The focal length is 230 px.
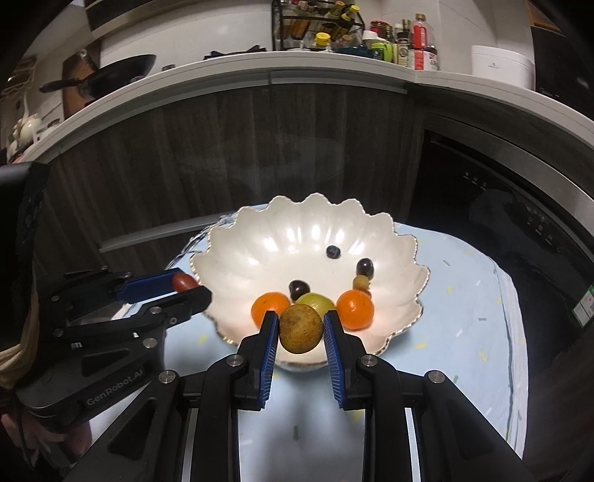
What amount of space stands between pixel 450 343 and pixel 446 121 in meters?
0.491

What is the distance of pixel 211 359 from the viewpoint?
8.92 inches

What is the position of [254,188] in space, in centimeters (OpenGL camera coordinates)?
(-11.3, 16.7, -54.7)

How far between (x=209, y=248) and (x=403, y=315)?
251 millimetres

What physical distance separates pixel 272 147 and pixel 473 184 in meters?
0.468

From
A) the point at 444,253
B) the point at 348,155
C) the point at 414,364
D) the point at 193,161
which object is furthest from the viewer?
the point at 348,155

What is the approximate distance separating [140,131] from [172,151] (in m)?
0.099

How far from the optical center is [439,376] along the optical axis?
63 millimetres

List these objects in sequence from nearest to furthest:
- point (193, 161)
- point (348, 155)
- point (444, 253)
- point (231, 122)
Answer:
point (444, 253), point (231, 122), point (193, 161), point (348, 155)

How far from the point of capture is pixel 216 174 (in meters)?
0.497

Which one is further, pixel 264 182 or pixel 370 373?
pixel 264 182

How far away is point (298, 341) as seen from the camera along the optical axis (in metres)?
0.111

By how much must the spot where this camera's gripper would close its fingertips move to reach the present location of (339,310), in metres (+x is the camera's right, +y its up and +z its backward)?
(0.042, -0.023, -0.111)

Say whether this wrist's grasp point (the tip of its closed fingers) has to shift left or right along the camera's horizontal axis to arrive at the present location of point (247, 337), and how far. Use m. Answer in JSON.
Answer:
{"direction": "left", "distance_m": 0.024}

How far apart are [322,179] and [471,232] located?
0.400 m

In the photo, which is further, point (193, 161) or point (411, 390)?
point (193, 161)

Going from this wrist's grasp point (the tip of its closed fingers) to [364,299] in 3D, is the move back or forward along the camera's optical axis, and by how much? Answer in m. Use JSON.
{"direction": "forward", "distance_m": 0.110}

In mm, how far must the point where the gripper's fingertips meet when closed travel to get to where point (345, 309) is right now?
119

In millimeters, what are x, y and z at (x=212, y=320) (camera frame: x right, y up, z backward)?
(-83, -62, -202)

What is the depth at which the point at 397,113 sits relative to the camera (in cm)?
48.1

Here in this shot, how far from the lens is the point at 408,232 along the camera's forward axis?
0.396 metres

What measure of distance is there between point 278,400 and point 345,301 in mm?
126

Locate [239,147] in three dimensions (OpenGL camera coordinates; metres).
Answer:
(-0.136, 0.248, -0.469)

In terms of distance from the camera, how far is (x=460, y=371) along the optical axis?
19.2 centimetres

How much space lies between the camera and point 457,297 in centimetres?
27.4

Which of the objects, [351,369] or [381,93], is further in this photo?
[381,93]

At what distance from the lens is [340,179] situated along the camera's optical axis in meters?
0.582
